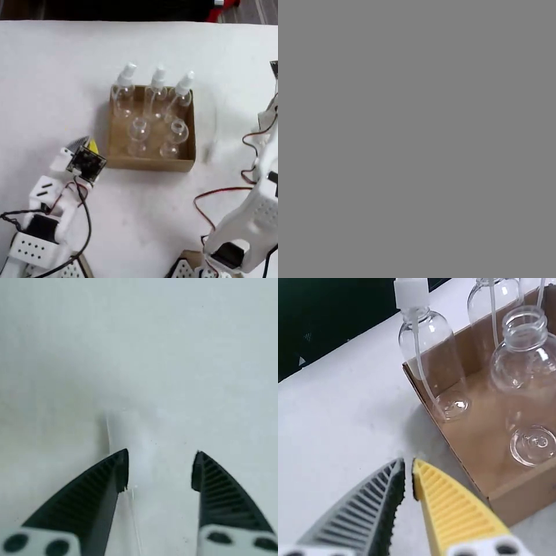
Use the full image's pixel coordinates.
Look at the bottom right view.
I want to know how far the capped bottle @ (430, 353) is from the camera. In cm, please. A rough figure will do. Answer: Depth: 21 cm.
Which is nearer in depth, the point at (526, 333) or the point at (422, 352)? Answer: That's the point at (526, 333).
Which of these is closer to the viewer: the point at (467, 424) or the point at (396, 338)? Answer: Should be the point at (467, 424).
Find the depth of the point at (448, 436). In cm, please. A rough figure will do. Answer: Roughly 25 cm.
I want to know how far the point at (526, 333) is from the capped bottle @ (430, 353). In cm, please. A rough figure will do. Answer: It's about 8 cm.
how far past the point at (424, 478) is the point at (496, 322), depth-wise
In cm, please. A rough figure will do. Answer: Approximately 9 cm.
